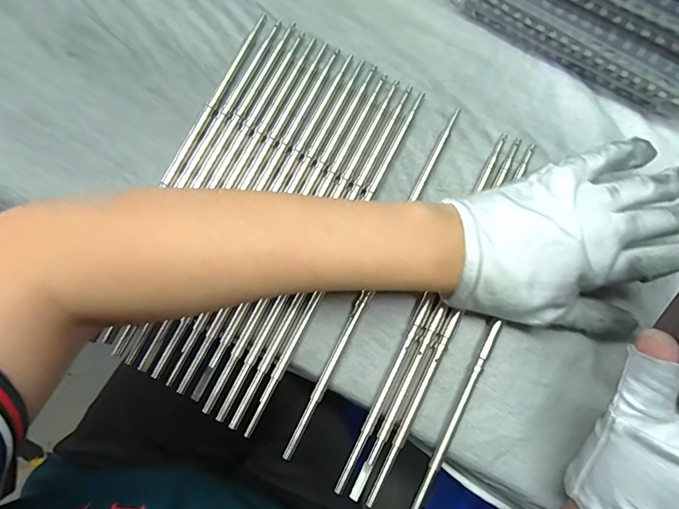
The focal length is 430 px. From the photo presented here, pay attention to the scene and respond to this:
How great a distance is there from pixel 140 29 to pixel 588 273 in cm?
35.6

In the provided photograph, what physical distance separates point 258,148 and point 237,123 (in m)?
0.025

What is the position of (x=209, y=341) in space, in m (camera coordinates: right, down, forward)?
(-0.083, 0.056, 0.274)

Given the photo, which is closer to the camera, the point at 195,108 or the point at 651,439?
the point at 651,439

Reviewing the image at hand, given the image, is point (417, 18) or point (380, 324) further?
point (417, 18)

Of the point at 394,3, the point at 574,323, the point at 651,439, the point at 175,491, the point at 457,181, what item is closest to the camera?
the point at 651,439

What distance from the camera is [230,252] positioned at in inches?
7.67

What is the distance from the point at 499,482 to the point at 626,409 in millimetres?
102

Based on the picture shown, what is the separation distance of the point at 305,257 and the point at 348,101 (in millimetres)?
158

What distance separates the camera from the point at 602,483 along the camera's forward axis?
0.214 m

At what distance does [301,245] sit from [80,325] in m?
0.105

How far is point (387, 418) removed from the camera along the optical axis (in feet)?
0.870

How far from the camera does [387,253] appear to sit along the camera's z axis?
218 mm

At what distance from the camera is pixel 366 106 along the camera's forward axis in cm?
31.3

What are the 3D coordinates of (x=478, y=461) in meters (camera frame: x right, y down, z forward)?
(0.086, 0.129, 0.265)

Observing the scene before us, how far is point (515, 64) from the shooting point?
12.82 inches

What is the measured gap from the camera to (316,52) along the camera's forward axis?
1.057 feet

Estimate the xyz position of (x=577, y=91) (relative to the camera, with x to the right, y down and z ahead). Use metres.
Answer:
(0.179, -0.123, 0.321)

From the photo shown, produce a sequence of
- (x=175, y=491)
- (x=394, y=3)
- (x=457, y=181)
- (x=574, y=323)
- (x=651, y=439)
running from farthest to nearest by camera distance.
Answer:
1. (x=394, y=3)
2. (x=457, y=181)
3. (x=574, y=323)
4. (x=175, y=491)
5. (x=651, y=439)

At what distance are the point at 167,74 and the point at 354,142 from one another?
15.1 centimetres

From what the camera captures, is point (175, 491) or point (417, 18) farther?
point (417, 18)

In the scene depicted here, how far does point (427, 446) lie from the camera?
27.2 cm

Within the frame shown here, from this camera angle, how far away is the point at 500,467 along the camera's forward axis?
0.264 meters
